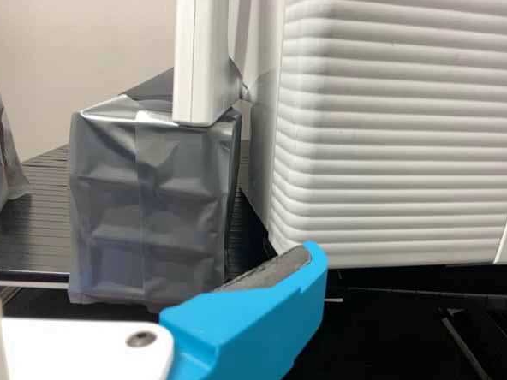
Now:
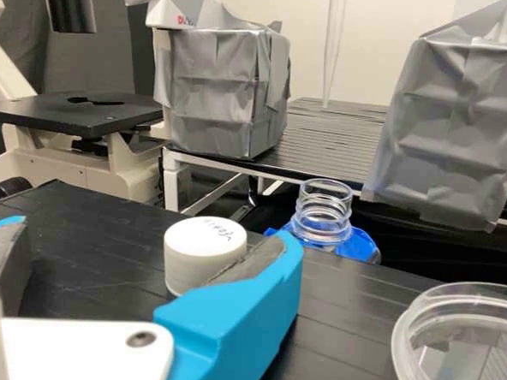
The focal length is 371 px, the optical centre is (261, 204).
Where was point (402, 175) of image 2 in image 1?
[109, 271]
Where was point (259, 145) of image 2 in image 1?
out of view
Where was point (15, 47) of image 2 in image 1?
out of view
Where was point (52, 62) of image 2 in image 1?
out of view
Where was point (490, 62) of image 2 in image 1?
[162, 139]
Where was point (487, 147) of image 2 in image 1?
[188, 232]
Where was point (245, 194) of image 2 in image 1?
hidden
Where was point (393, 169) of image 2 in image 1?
[96, 264]
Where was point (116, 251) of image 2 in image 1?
out of view
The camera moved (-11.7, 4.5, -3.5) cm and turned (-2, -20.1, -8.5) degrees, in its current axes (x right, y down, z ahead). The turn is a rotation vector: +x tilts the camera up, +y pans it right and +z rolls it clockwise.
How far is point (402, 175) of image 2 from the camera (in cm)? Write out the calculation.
In image 1: (109, 271)
Lens distortion: small
With the camera's turn undone = (109, 271) rotated by (2, 20.1, 8.5) degrees = (240, 241)
Shift in x = 240 - 402 = -162 px
Pixels from centre = 240 - 261 = -21 px
Depth = (focal length * move right - pixels from centre * move ahead) / shift = (371 * (-11.7) - (-21) * (-3.5)) / (-162) = (-4340.7 - 73.5) / (-162) = -4414.2 / (-162) = 27.2 cm
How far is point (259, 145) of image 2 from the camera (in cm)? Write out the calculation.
In image 1: out of view, so can't triangulate
Depth by eye: about 36.2 cm
